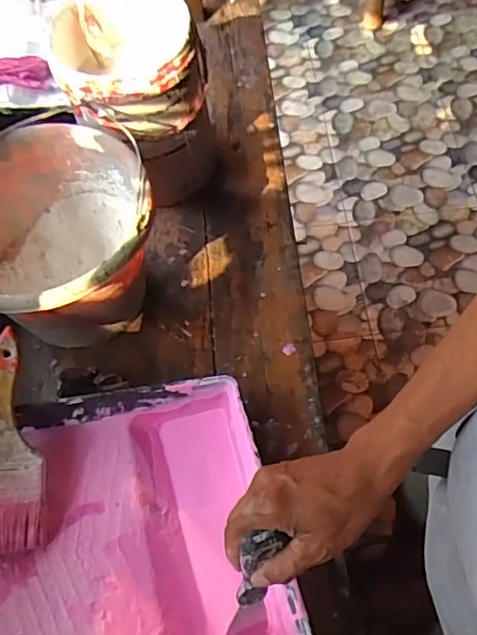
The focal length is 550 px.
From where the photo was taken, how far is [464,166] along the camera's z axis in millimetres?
1857

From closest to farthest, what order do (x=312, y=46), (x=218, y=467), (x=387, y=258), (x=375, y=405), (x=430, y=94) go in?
(x=218, y=467), (x=375, y=405), (x=387, y=258), (x=430, y=94), (x=312, y=46)

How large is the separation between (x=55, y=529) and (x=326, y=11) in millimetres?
2478

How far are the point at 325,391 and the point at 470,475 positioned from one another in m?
1.128

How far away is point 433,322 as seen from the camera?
61.11 inches

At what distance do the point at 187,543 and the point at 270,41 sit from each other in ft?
7.175

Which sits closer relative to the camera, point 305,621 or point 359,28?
point 305,621

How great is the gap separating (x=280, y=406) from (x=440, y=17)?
2.239 meters

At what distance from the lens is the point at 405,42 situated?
2.257 meters

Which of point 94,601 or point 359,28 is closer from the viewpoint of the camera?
point 94,601

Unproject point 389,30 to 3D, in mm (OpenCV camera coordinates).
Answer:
(587, -1090, 2303)

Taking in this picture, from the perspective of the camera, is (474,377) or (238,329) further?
(238,329)

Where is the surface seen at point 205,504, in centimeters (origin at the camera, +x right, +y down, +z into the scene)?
(-3.5, 19.9, 56.5)

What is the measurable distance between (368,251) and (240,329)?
3.617 ft

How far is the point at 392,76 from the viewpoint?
2150mm

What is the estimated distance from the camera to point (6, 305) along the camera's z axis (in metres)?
0.553

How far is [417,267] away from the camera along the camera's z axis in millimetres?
1659

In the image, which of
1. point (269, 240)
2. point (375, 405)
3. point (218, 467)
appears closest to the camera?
point (218, 467)

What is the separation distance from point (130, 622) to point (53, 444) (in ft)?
0.637

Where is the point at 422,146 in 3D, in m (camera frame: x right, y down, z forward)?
(0.620, -0.562, 1.933)

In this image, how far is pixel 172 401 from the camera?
58.1 cm

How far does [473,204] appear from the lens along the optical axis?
5.813 feet

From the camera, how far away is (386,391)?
145.7cm
